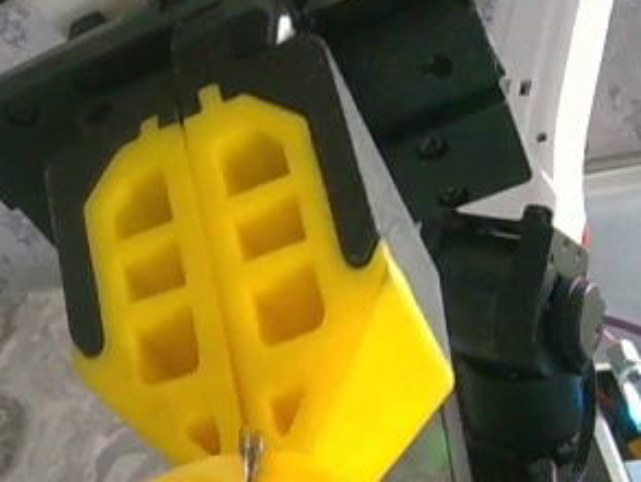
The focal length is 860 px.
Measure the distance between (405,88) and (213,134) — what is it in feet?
0.164

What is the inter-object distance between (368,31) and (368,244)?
0.193ft

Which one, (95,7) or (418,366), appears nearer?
(418,366)

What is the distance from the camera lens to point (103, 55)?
149mm

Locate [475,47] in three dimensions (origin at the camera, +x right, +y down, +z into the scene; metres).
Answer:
(0.029, -0.037, 0.163)

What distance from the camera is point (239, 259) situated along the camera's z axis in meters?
0.125

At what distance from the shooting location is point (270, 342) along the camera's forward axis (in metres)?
0.121

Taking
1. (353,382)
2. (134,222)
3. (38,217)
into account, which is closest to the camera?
(353,382)

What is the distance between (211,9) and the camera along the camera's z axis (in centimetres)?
14.6

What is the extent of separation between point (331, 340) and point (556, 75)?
0.327 meters

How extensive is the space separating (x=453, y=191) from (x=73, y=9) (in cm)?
8.8

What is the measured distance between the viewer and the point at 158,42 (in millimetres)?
149

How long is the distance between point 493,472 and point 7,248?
550 millimetres

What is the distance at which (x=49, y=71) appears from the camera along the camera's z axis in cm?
15.2

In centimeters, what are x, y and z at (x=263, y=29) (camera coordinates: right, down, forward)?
(-0.9, -3.4, 13.8)

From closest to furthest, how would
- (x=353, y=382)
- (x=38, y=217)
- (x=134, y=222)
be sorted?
1. (x=353, y=382)
2. (x=134, y=222)
3. (x=38, y=217)

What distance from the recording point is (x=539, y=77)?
41.4 cm

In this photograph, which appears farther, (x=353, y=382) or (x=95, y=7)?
(x=95, y=7)

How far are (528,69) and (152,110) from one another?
306 millimetres

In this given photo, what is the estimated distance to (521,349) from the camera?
41.2cm

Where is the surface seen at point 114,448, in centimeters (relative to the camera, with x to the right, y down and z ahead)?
(-13.6, 13.6, 56.3)

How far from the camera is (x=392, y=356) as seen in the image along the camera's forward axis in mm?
121
